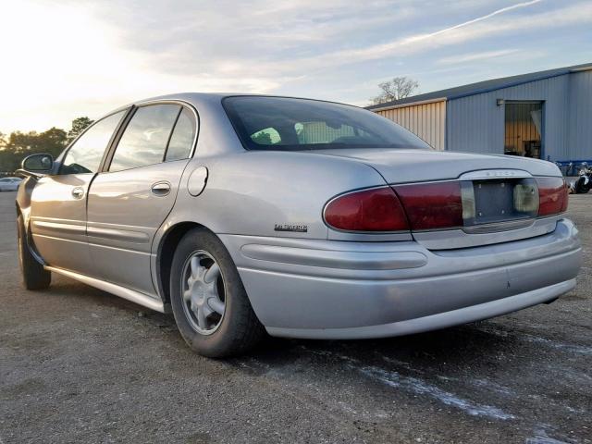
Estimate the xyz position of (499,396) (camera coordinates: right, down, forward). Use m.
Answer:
(0.85, 0.72, 2.34)

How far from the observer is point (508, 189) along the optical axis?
2615 mm

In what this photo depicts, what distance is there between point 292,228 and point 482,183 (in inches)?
34.2

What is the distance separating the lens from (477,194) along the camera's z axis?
8.10 feet

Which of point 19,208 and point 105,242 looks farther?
point 19,208

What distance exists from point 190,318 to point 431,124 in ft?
71.8

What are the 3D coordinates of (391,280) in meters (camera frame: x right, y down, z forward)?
(0.37, 0.23, 2.20)

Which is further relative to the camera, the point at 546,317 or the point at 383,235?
the point at 546,317

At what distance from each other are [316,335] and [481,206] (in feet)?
3.00

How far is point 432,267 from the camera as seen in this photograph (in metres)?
2.26

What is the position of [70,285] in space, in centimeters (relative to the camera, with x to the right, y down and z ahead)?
(-199, 56, 500)

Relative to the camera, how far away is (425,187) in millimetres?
2334

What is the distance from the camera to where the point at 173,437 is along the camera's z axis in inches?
81.8

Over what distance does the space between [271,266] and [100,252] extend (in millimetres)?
1635

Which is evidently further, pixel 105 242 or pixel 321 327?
pixel 105 242

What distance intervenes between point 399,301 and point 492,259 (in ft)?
1.69

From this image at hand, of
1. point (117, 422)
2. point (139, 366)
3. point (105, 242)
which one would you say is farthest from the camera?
point (105, 242)

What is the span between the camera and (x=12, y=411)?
7.71 feet

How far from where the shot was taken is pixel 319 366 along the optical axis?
2.74 meters

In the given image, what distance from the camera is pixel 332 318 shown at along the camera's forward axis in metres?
2.32

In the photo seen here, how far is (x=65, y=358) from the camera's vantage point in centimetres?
301

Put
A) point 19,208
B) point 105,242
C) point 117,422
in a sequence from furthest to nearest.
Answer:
1. point 19,208
2. point 105,242
3. point 117,422

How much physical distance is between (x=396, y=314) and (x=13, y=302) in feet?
11.1
